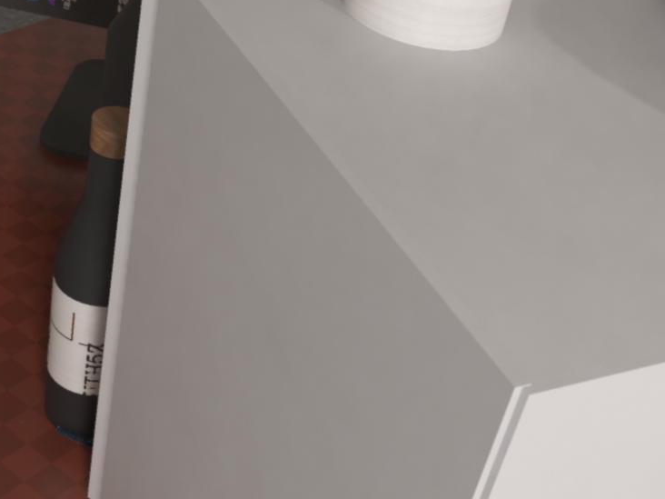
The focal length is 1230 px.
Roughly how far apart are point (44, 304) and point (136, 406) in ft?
0.886

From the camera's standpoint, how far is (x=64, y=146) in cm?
107.0

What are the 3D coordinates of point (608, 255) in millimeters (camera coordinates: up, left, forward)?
(-2, -95, 427)

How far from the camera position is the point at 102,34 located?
126.4 cm

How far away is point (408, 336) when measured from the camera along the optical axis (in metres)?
0.410

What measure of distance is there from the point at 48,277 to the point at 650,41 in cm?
53.0

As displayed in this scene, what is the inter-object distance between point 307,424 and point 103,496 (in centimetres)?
31.0

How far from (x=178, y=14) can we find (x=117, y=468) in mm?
297

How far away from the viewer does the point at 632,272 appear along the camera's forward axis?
0.422 m

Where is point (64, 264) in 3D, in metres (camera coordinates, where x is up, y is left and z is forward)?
(-0.009, 0.162, 0.744)

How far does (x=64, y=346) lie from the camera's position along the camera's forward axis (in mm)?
778

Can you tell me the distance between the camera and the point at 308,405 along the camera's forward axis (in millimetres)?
484

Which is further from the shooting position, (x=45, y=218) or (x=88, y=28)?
(x=88, y=28)

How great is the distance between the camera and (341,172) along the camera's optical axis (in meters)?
0.436

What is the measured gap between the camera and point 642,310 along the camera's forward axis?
15.95 inches

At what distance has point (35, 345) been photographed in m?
0.881

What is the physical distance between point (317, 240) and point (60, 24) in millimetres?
880

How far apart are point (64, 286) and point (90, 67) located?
0.482m

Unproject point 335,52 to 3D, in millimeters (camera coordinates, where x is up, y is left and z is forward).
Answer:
(82, -1, 510)
